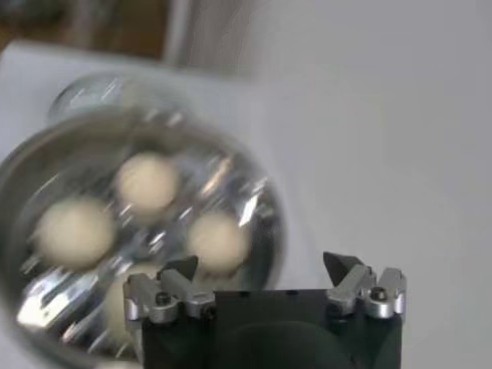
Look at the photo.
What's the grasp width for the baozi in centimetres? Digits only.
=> 6.9
